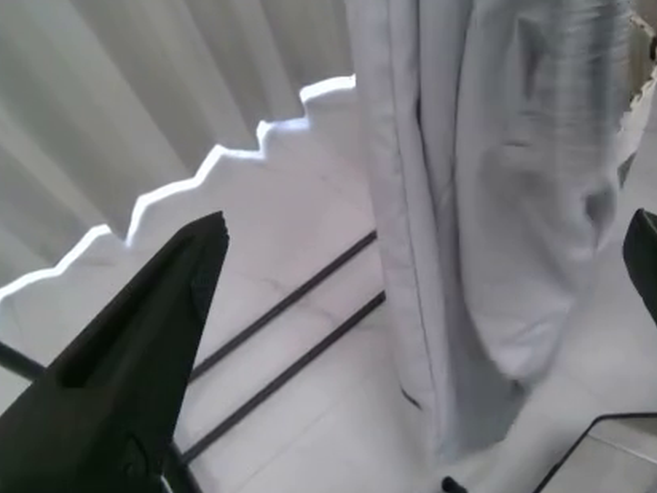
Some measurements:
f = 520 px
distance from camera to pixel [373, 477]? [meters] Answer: 0.912m, roughly.
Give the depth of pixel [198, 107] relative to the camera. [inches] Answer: That's 55.2in.
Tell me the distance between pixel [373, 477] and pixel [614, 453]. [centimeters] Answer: roughly 44.0cm
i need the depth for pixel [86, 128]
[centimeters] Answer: I'd estimate 126.8cm.
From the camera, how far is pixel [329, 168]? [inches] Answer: Maybe 55.7in.
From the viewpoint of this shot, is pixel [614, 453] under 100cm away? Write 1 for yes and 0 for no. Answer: 1
